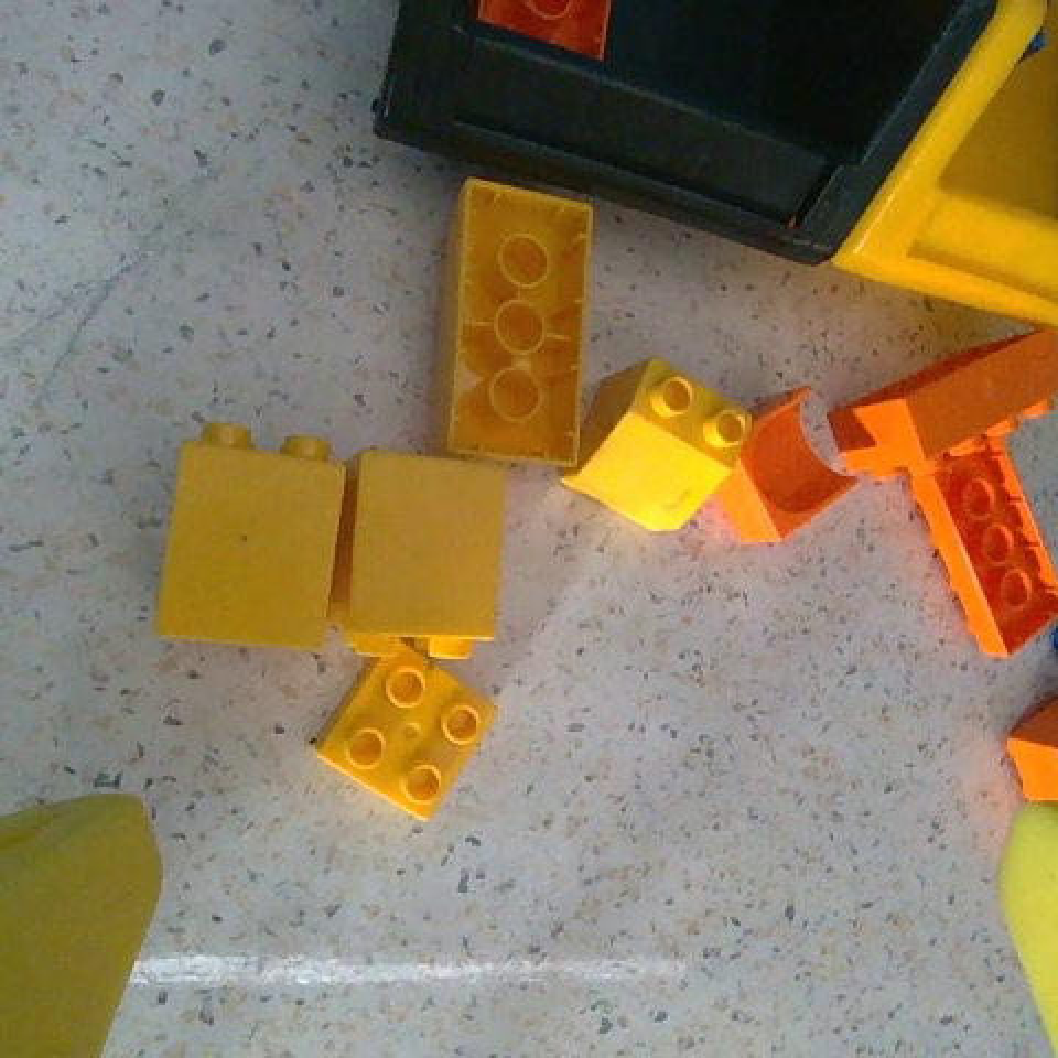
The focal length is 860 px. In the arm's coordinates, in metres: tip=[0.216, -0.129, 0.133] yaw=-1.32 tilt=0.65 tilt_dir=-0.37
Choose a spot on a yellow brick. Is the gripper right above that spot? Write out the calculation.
Yellow brick: at (404, 732)
Where the gripper would land: (378, 697)
Gap right in the picture ≈ 0.006 m
Gap up in the picture ≈ -0.009 m
Picture right, in the arm's axes = (cos(yaw), sin(yaw)) = (cos(-1.32), sin(-1.32)) = (0.248, -0.969)
Picture up, in the arm's axes = (-sin(yaw), cos(yaw)) = (0.969, 0.248)
Move = gap right × picture right + gap up × picture up = 0.006 × (0.248, -0.969) + (-0.009) × (0.969, 0.248) = (-0.007, -0.008) m
New position = tip + move = (0.216, -0.129) + (-0.007, -0.008) = (0.209, -0.137) m
Length of the move = √((-0.007)² + (-0.008)²) = 0.011 m
Lined up (within 0.02 m)? 0.011 < 0.02, so yes
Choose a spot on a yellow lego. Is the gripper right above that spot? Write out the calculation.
Yellow lego: at (664, 439)
Where the gripper would land: (378, 697)
Gap right in the picture ≈ 0.064 m
Gap up in the picture ≈ 0.060 m
Picture right, in the arm's axes = (cos(yaw), sin(yaw)) = (cos(-1.32), sin(-1.32)) = (0.248, -0.969)
Picture up, in the arm's axes = (-sin(yaw), cos(yaw)) = (0.969, 0.248)
Move = gap right × picture right + gap up × picture up = 0.064 × (0.248, -0.969) + 0.060 × (0.969, 0.248) = (0.074, -0.047) m
New position = tip + move = (0.216, -0.129) + (0.074, -0.047) = (0.290, -0.176) m
Length of the move = √(0.074² + (-0.047)²) = 0.088 m
Lined up (within 0.02 m)? 0.088 ≥ 0.02, so no
